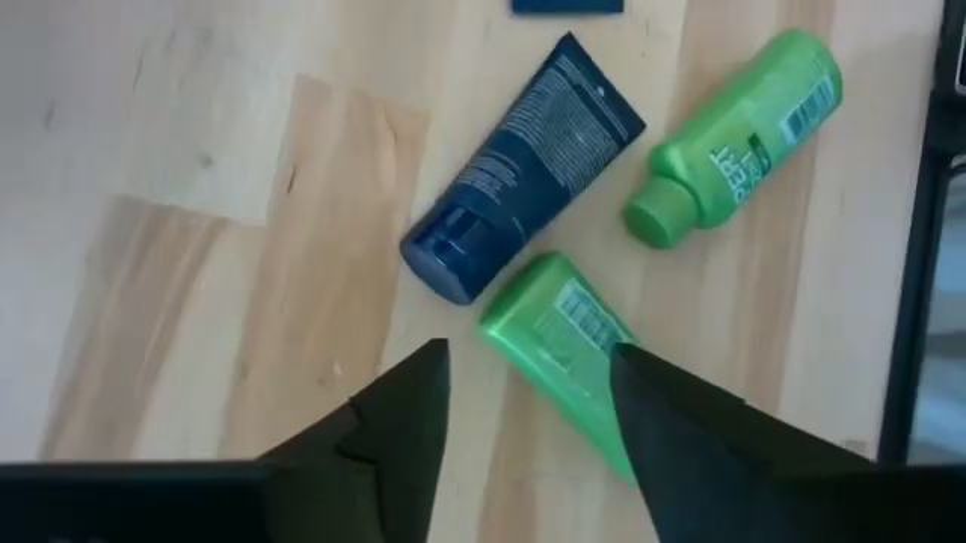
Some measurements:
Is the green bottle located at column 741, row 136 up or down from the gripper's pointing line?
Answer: The gripper should go up.
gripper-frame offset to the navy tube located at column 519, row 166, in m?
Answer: Shift 0.001 m to the left, 0.036 m up and 0.053 m forward.
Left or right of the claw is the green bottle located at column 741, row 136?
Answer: Right for the green bottle located at column 741, row 136.
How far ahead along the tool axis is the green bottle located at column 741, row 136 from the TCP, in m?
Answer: 0.078 m along the approach axis.
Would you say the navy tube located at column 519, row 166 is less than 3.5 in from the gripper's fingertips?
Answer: Yep.
